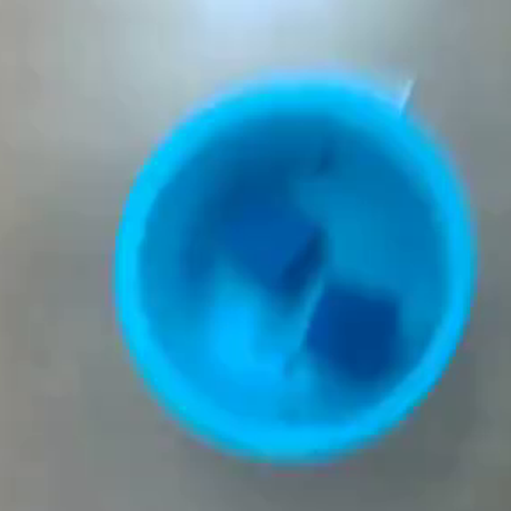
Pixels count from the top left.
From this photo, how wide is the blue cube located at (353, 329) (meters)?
0.029
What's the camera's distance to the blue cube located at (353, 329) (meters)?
0.359
